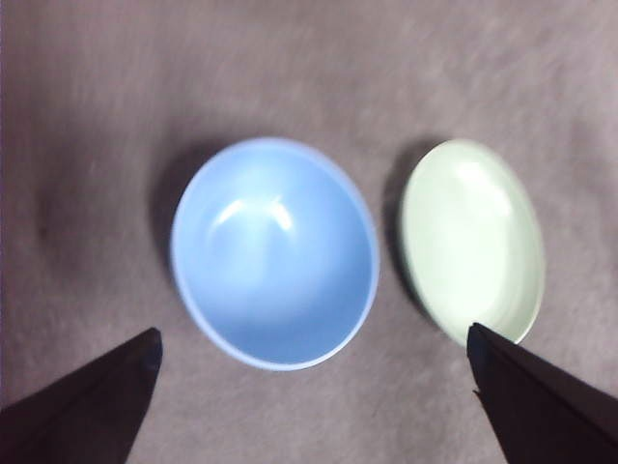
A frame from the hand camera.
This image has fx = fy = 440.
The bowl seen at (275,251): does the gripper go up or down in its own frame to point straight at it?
down
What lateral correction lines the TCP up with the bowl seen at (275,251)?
30 millimeters left
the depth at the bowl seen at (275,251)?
314 millimeters
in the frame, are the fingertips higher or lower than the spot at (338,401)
higher
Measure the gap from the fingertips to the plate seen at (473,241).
355 millimeters
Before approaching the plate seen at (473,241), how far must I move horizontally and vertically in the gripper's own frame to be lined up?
157 millimeters right, then 91 millimeters down
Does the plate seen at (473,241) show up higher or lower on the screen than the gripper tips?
higher
